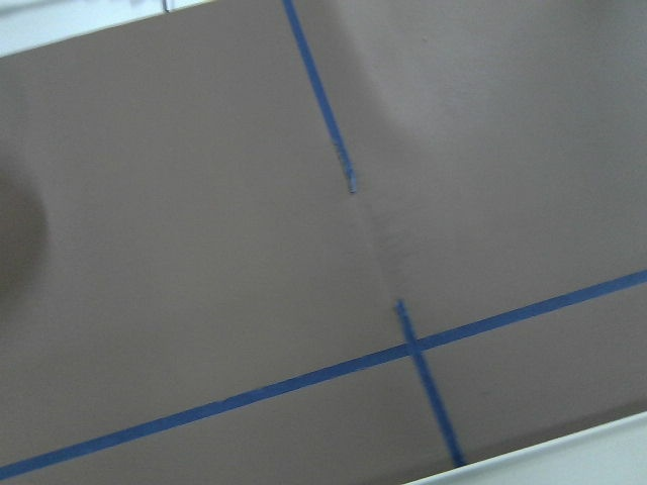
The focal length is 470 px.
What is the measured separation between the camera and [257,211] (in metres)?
0.430

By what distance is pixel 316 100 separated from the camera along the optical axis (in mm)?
461

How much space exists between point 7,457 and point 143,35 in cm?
41.2

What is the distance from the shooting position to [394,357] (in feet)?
1.275

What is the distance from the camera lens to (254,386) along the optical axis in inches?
15.20

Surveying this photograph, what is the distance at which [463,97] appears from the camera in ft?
1.500

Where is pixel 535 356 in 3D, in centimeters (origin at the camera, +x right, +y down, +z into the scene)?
(17.3, 9.1, 38.5)

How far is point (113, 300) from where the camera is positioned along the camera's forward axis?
1.349 feet

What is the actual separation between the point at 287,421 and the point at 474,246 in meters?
0.218

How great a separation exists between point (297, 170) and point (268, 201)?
0.041 m

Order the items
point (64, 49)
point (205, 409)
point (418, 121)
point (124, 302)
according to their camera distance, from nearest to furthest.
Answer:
point (205, 409)
point (124, 302)
point (418, 121)
point (64, 49)

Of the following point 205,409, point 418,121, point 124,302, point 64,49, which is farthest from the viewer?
point 64,49

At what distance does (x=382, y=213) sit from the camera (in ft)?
1.396

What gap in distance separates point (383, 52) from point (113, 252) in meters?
0.325

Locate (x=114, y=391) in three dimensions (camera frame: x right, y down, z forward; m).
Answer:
(-0.173, 0.121, 0.389)

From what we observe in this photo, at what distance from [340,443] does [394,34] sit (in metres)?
0.392

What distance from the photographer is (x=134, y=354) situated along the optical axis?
0.397 metres

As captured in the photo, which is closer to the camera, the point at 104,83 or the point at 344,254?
the point at 344,254

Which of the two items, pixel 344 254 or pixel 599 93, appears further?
pixel 599 93

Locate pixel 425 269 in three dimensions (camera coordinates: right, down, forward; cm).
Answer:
(8.8, 2.1, 40.9)

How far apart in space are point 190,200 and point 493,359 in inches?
11.79

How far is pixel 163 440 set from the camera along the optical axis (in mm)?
377

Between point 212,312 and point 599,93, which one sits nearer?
point 212,312
